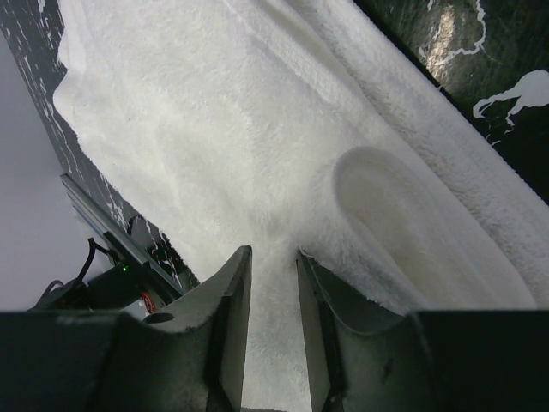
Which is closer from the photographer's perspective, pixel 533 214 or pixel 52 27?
pixel 533 214

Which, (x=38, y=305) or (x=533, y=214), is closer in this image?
(x=533, y=214)

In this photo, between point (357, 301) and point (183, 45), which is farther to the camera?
point (183, 45)

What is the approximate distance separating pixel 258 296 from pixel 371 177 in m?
0.093

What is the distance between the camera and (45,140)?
0.617m

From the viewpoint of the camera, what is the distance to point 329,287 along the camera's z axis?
0.096 metres

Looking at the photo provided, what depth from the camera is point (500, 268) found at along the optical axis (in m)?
0.099

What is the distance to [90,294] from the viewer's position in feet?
1.486

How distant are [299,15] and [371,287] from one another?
0.326 feet

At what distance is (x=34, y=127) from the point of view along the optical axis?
59.3 centimetres

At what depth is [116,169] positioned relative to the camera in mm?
254

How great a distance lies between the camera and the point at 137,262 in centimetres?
49.2

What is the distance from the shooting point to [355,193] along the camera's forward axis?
11.8cm

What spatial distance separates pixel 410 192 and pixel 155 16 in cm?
14.0

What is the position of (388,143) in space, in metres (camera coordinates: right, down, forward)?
(0.035, -0.021, 0.107)

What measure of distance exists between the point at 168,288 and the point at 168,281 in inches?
0.48

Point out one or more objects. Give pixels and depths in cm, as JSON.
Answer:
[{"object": "towel", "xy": [214, 129], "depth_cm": 15.9}]

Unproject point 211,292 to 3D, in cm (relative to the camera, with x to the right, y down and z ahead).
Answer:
(-1.8, 2.3, 9.3)
